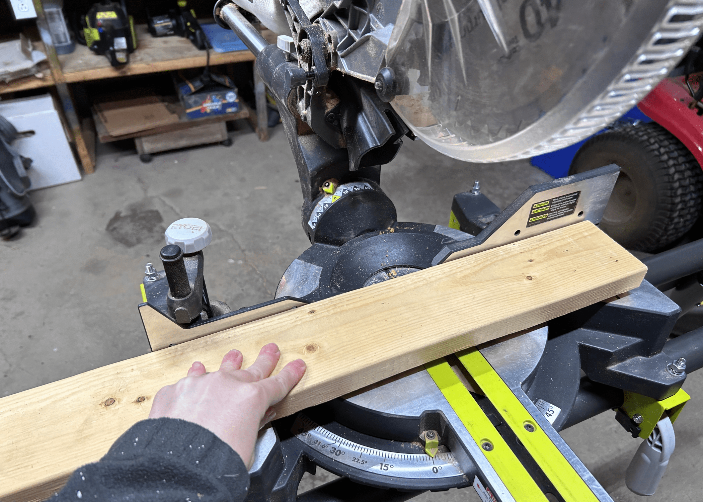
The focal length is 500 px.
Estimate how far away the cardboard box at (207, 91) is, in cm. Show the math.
Endpoints: (179, 98), (237, 89)
Physical span ≈ 33.3 cm
Span in pixels = √((237 - 179)² + (98 - 89)²) = 59 px
Distance = focal length × physical span / span in pixels = 500 × 33.3 / 59 = 282.2 cm
